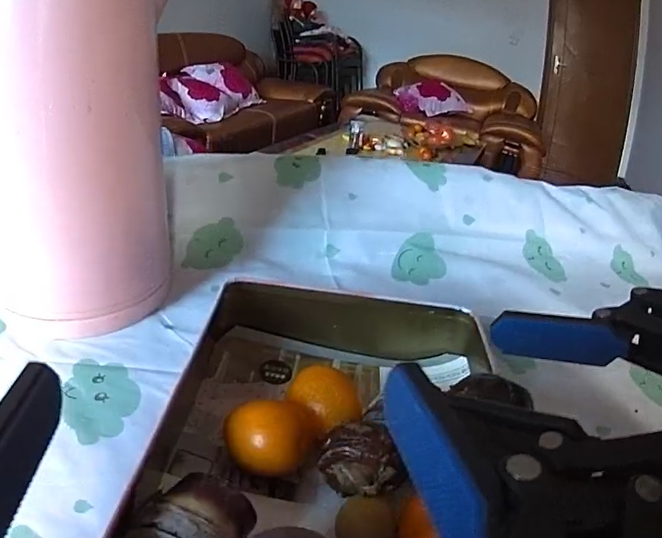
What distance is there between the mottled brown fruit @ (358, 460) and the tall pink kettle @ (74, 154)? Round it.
8 inches

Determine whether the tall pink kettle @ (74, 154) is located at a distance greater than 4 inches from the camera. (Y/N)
Y

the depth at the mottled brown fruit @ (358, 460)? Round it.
8 inches

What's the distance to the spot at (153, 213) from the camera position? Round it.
12 inches

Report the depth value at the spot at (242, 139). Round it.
99 inches

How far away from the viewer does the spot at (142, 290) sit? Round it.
12 inches

